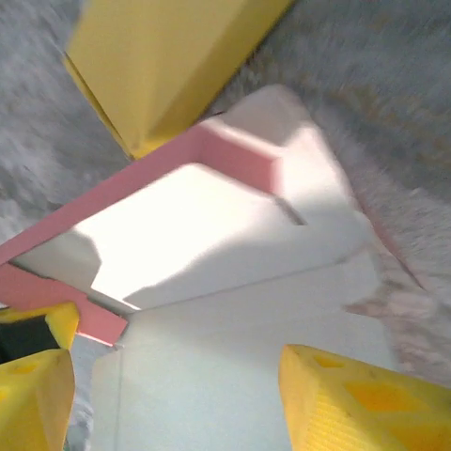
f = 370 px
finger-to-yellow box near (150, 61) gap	23.8 centimeters.
